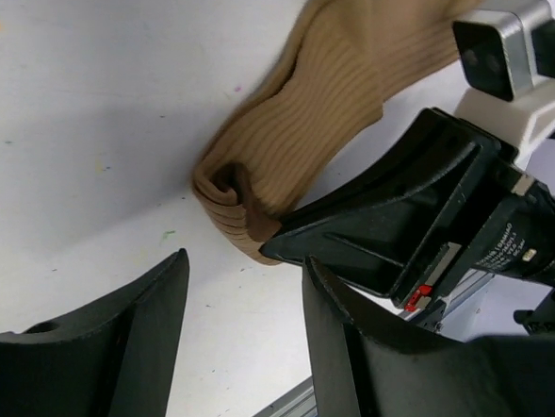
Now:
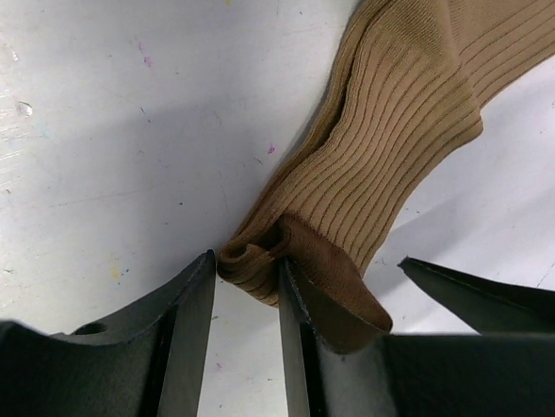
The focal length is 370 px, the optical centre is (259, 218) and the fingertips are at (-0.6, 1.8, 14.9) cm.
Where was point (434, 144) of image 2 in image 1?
[350, 121]
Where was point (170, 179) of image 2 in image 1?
[157, 92]
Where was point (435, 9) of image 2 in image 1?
[364, 14]
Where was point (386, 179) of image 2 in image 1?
[315, 142]
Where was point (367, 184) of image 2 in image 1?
[302, 142]
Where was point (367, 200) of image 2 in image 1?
[300, 156]
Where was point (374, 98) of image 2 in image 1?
[315, 70]
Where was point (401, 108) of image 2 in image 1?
[332, 84]
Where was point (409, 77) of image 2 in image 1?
[339, 62]
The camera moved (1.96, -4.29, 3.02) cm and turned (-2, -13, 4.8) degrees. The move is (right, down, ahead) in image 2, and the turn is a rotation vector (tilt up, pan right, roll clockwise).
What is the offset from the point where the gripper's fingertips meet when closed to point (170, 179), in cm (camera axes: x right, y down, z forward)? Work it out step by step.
In image 1: (157, 92)
Lens distortion: small
With the camera's turn undone = (157, 92) rotated by (2, 13, -4.8) degrees = (232, 88)
Disparity in y = 88 − 179 = -91 px
Pixels from centre = 88 − 218 = -130 px
Depth = (focal length × move down − pixels from centre × move ahead) ÷ disparity = (370 × (-4.29) − (-130) × 3.02) ÷ (-91) = (-1587.3 − (-392.6)) ÷ (-91) = -1194.7 ÷ (-91) = 13.1 cm
Right of the camera = (x − centre x) × depth ÷ focal length = (170 − 259) × 13.1 ÷ 370 = -3.2 cm
Down from the camera = (y − centre y) × depth ÷ focal length = (179 − 218) × 13.1 ÷ 370 = -1.4 cm
Offset = (right, down, depth) − fingertips = (-3.2, -1.4, 13.1) − (-0.6, 1.8, 14.9) = (-2.6, -3.2, -1.8) cm
Would closing now pinch that exact spot? no
